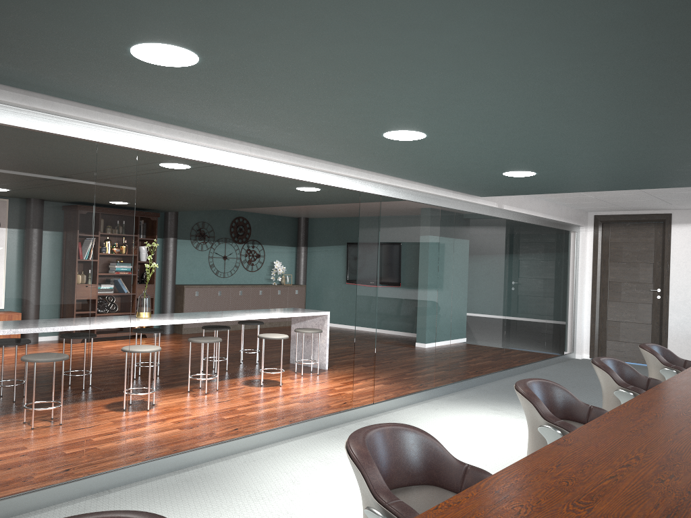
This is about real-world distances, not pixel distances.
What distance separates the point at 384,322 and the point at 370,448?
3.41 m

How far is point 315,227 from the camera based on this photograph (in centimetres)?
1255

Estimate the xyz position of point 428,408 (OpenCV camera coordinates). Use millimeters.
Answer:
(748, 1353, 5417)

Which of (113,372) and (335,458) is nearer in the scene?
(113,372)

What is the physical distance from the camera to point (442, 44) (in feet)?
6.66

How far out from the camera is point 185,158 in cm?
359

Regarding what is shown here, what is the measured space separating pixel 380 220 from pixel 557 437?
2921mm

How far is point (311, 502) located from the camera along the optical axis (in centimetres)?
319

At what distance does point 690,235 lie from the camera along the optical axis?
810cm

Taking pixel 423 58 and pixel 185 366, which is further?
pixel 185 366

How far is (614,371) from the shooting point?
12.1 feet

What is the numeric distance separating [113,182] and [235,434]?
209cm

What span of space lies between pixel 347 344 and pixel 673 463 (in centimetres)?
775

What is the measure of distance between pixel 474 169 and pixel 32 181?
3.01m

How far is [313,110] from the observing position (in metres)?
2.98

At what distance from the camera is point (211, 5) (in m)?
1.79

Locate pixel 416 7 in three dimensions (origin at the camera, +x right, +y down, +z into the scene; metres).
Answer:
(0.21, -0.73, 1.74)

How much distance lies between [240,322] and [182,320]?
1.82m

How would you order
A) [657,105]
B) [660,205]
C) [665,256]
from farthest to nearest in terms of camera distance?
1. [665,256]
2. [660,205]
3. [657,105]

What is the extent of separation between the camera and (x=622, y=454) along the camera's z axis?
1893mm

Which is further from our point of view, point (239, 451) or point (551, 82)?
point (239, 451)

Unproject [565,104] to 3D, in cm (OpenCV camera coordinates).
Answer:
(99, -70, 269)

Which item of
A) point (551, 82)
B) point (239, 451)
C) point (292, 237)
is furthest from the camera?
point (292, 237)
